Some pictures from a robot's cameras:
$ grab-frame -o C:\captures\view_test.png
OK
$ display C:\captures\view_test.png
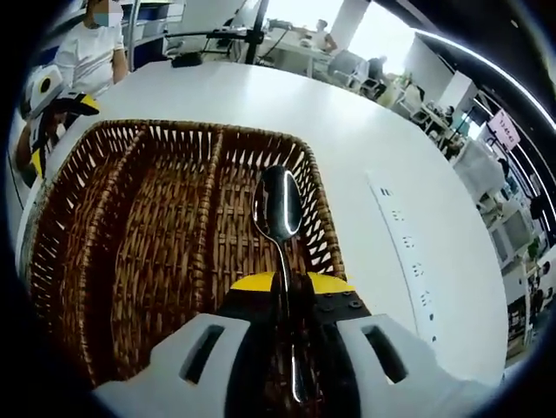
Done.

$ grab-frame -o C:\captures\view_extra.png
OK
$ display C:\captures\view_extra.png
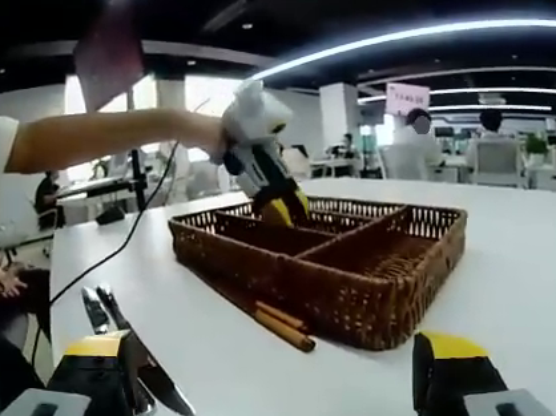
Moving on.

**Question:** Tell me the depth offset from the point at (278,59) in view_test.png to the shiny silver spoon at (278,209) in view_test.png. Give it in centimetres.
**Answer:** Just about -183.7 cm.

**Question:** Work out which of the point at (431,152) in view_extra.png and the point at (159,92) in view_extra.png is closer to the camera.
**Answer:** The point at (431,152) in view_extra.png is the nearer one.

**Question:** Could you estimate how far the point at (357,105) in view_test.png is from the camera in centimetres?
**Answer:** Looks like 49.8 cm.

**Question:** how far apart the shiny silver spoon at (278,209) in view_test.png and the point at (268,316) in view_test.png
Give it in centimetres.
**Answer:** That's roughly 9.5 cm.

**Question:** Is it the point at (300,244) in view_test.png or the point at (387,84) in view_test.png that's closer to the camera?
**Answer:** Pretty sure it's the point at (300,244) in view_test.png.

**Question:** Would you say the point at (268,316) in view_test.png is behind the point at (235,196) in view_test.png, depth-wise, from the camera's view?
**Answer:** no

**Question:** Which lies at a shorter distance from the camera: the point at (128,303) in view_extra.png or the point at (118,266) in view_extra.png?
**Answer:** The nearer one is the point at (128,303) in view_extra.png.

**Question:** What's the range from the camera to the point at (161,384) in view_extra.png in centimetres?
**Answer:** It's 13.9 cm away.

